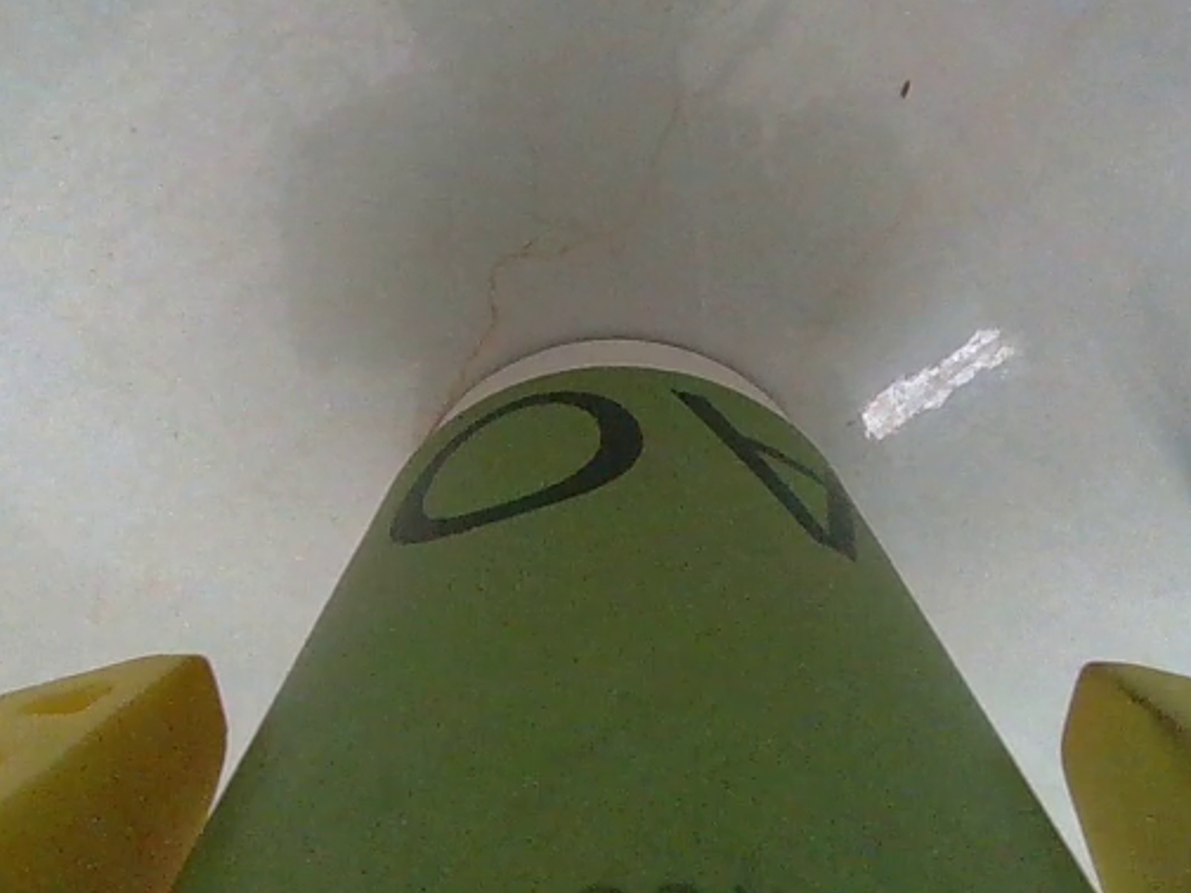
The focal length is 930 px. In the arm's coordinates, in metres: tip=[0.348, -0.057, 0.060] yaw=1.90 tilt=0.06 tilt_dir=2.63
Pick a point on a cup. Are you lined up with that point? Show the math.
Cup: at (625, 634)
Where the gripper would land: (629, 473)
Offset right in the image ≈ -0.003 m
Offset up in the image ≈ 0.023 m, ignoring height (the point only appears below the landing spot because of the viewpoint)
Image right, in the arm's axes = (cos(yaw), sin(yaw)) = (cos(1.90), sin(1.90)) = (-0.323, 0.946)
Image up, in the arm's axes = (-sin(yaw), cos(yaw)) = (-0.946, -0.323)
Move = offset right * image right + offset up * image up = -0.003 * (-0.323, 0.946) + 0.023 * (-0.946, -0.323) = (-0.021, -0.010) m
Target = tip + move = (0.348, -0.057) + (-0.021, -0.010) = (0.327, -0.067) m
Distance to move = sqrt((-0.021)^2 + (-0.010)^2) = 0.023 m
Lined up (within 0.02 m)? 0.023 >= 0.02, so no
